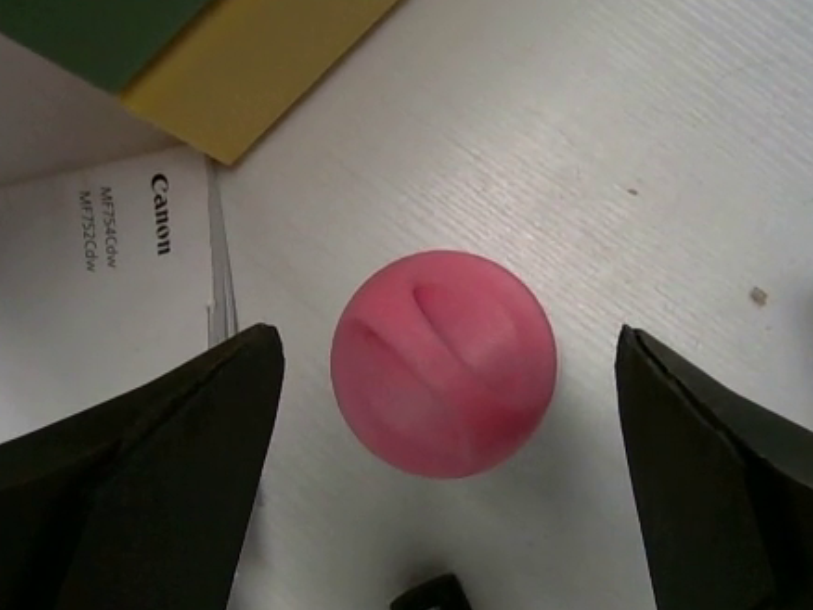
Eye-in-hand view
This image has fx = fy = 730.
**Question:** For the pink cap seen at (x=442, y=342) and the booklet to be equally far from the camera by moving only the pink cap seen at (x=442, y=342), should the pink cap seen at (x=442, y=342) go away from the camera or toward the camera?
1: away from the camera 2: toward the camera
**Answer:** 1

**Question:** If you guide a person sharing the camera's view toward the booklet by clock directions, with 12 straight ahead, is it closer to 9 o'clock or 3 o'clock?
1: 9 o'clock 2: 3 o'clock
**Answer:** 1

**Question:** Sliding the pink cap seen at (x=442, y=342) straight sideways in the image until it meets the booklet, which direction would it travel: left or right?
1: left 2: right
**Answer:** 1

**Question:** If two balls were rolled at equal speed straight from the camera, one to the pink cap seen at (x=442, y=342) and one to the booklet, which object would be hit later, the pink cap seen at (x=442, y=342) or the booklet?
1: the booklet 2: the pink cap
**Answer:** 1

